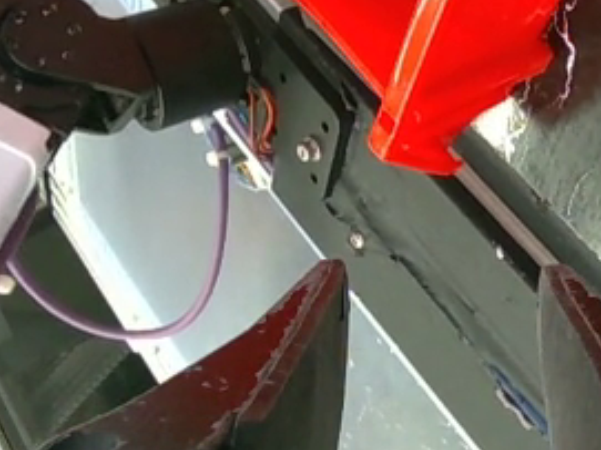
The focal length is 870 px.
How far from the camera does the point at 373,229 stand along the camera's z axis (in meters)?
0.46

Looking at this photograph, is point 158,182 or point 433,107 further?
point 158,182

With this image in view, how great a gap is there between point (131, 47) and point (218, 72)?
48mm

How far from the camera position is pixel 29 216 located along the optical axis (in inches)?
16.70

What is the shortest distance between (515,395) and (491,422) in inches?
1.28

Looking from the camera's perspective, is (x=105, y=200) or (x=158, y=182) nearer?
(x=158, y=182)

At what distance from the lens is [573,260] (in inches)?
13.56

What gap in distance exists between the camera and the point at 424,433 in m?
0.49

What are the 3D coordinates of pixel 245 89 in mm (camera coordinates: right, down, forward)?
(-29, -75, 486)

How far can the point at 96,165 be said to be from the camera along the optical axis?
2.771 feet

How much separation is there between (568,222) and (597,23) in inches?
3.36

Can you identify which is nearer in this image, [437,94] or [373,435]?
[437,94]

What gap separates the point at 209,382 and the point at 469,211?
0.994ft

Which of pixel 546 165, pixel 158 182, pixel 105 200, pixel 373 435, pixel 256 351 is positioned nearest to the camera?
pixel 256 351

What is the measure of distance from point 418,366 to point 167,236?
333 mm

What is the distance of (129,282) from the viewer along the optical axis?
2.956ft

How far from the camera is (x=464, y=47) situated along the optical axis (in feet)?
0.84

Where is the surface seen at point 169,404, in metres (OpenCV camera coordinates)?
(-0.012, 0.017, 0.090)

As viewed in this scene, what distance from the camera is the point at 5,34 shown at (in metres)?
0.41

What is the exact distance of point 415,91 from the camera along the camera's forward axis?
0.849 ft

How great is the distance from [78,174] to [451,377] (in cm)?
56.2

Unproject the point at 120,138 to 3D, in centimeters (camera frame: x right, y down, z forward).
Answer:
(-14.6, -7.3, 75.6)

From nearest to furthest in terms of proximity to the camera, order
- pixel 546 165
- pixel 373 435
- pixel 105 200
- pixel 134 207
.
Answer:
pixel 546 165 < pixel 373 435 < pixel 134 207 < pixel 105 200
